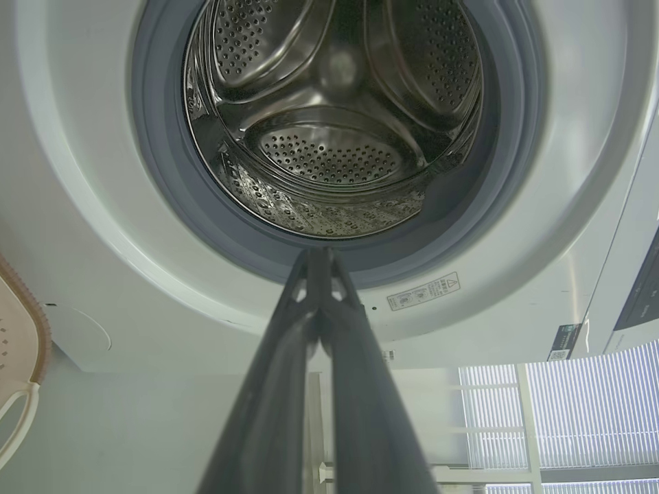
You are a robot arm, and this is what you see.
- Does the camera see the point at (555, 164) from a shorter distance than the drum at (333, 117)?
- yes
